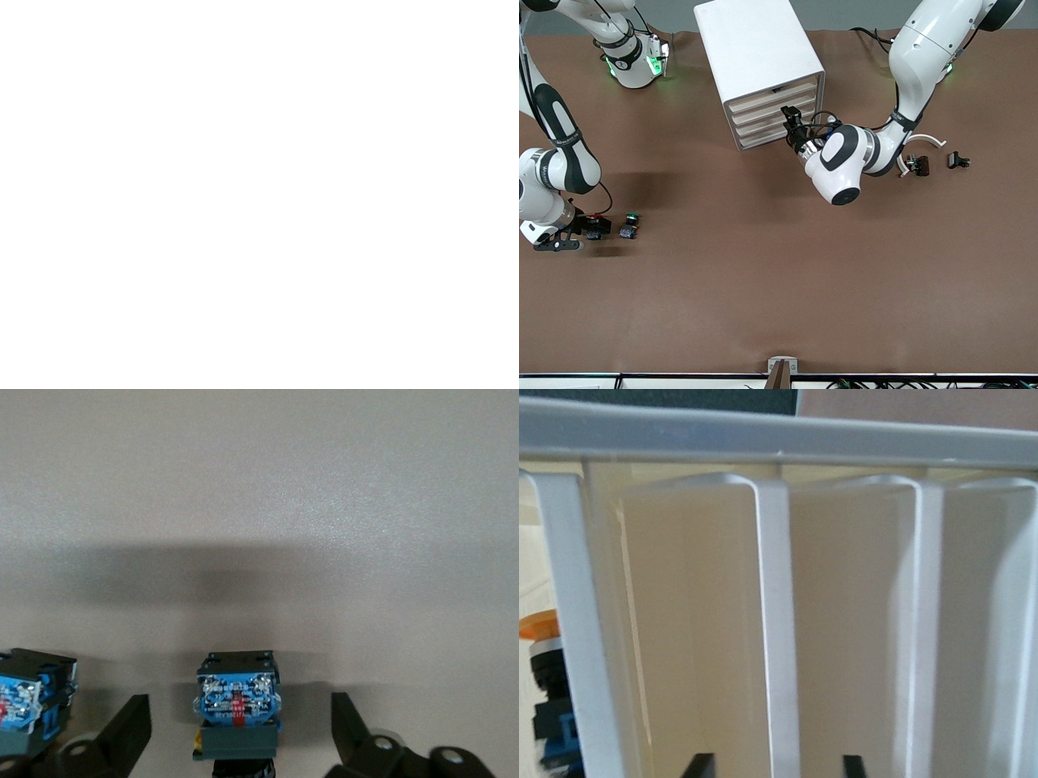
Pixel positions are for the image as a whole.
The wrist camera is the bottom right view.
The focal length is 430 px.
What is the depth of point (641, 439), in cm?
12.6
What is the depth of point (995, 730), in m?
0.244
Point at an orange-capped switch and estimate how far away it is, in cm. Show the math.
Pixel: (540, 632)
Edges: (532, 614), (538, 641)
Size in the image = √((538 - 532)² + (641 - 614)²) = 28 px
Physical size ≈ 1.2 cm
Depth = focal length × physical size / size in the image = 430 × 1.2 / 28 = 18.4 cm
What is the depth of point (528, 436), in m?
0.116
